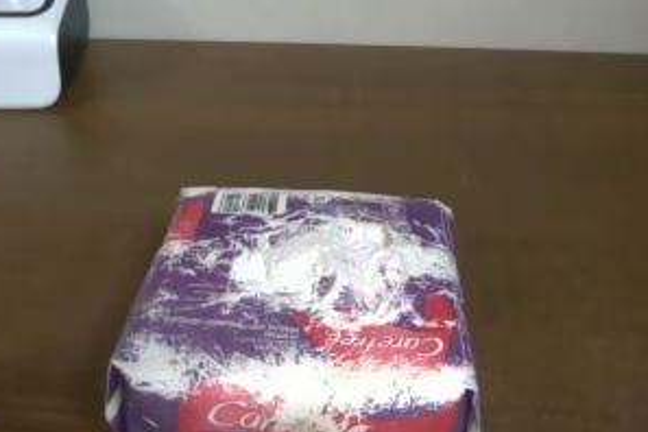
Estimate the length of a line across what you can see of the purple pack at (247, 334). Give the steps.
Actual size ≈ 12.3 cm
Edge pixels: (125, 328), (469, 347)
Size in pixels = √((469 − 125)² + (347 − 328)²) = 345 px
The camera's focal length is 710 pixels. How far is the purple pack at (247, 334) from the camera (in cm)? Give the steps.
Distance from the camera = focal length × actual size / size in pixels = 710 × 12.3 / 345 = 25.3 cm
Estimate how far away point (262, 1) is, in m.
0.618
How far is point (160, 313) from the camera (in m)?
0.260
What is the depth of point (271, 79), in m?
0.573
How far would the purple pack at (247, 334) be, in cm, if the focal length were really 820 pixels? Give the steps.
Distance from the camera = focal length × actual size / size in pixels = 820 × 12.3 / 345 = 29.2 cm
